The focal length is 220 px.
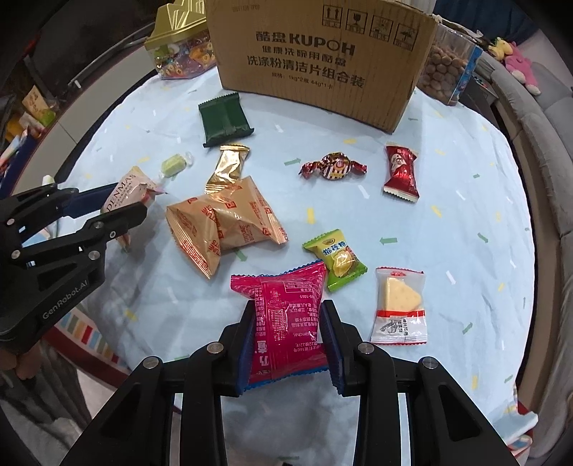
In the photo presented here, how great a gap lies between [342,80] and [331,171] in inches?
4.15

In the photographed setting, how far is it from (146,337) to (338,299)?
0.157 m

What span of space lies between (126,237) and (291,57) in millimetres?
229

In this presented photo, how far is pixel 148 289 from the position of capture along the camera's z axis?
0.511 ft

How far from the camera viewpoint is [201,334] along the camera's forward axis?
0.474 ft

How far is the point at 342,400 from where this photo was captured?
127 millimetres

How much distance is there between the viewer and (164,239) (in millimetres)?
170

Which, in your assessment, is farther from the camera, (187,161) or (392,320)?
(187,161)

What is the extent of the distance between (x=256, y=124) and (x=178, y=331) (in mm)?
216

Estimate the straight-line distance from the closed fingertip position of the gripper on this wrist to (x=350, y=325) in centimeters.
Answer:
4.8

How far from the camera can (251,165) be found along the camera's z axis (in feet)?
0.636

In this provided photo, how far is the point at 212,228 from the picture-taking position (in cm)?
13.5

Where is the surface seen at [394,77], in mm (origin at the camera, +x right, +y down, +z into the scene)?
(96, -155, 141)

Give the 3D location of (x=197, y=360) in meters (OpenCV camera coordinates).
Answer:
(-0.032, 0.039, 0.064)

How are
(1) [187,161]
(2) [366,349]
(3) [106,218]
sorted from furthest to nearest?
(1) [187,161]
(3) [106,218]
(2) [366,349]

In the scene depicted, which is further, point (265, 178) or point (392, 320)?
point (265, 178)

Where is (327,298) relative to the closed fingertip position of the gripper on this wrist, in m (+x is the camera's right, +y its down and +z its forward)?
(0.026, 0.001, 0.024)

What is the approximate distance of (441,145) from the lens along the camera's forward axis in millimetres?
208

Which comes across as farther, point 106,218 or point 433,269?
point 433,269

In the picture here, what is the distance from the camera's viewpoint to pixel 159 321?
14.7 cm

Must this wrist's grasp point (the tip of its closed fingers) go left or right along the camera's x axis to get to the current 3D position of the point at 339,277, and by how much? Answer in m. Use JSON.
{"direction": "right", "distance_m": 0.033}

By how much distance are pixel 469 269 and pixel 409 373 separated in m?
0.158

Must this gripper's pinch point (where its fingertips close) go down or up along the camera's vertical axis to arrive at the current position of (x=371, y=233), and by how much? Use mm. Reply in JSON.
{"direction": "up", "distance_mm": 47}

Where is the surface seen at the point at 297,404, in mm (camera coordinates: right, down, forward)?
(5, 111, 127)

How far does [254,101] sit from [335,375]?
0.283m

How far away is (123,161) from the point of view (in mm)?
207

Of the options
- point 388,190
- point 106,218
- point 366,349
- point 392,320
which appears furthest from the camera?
point 388,190
